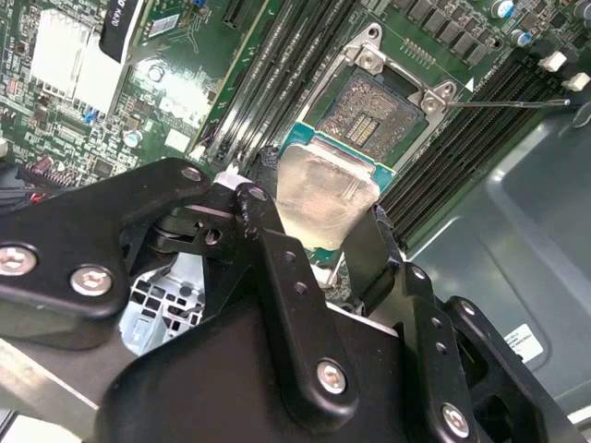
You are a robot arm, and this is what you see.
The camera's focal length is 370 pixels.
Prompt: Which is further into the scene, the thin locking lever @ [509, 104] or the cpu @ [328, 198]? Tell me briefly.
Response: I think the thin locking lever.

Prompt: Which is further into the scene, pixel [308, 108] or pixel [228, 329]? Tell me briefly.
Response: I think pixel [308, 108].

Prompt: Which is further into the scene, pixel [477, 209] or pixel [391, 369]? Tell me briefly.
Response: I think pixel [477, 209].

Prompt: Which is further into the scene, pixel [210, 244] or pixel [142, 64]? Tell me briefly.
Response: I think pixel [142, 64].

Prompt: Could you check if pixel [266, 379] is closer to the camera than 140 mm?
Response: yes

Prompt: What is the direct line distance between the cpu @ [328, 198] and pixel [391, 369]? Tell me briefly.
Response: Just about 79 mm.

